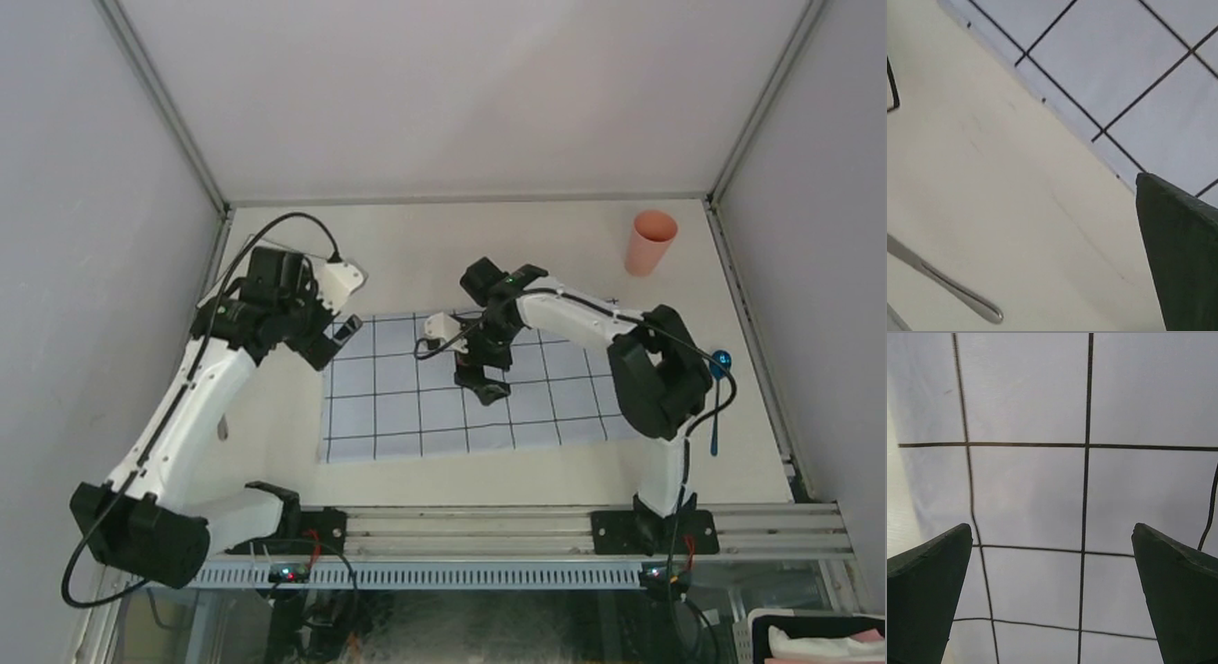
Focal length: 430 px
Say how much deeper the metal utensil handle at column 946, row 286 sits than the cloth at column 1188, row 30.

12.0 cm

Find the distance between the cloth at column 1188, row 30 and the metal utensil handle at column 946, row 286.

30.9 cm

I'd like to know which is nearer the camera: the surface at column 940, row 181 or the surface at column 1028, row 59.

the surface at column 1028, row 59

